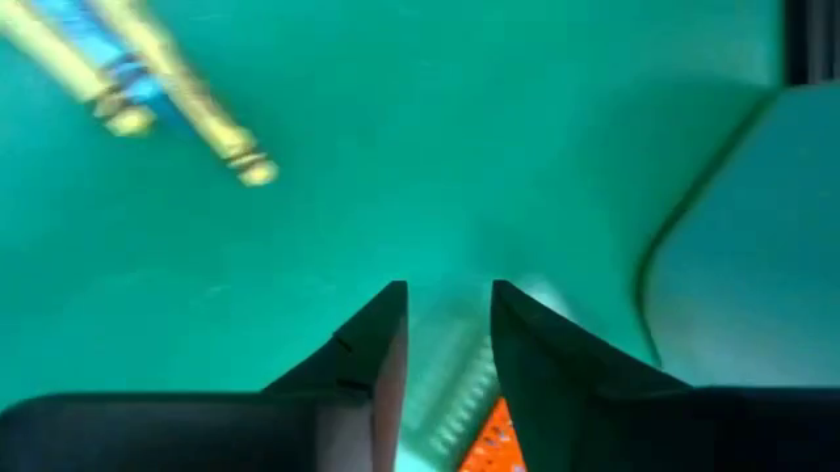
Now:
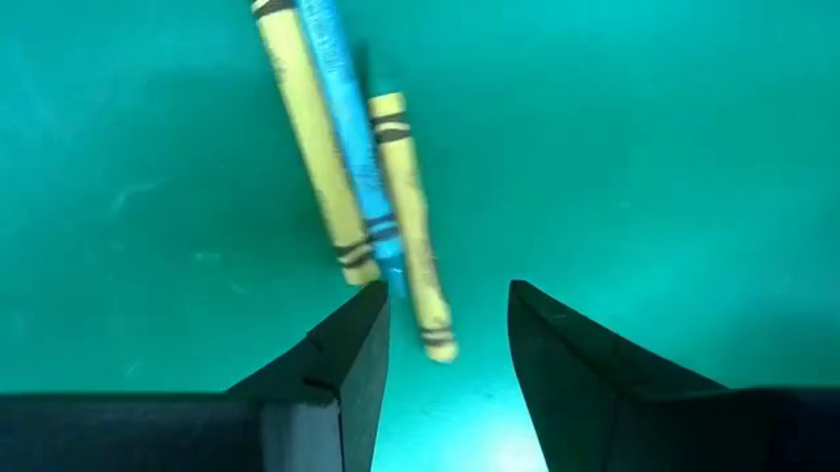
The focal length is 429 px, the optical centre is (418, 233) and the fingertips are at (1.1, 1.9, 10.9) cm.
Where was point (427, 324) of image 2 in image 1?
[231, 154]
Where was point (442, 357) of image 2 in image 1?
[256, 181]
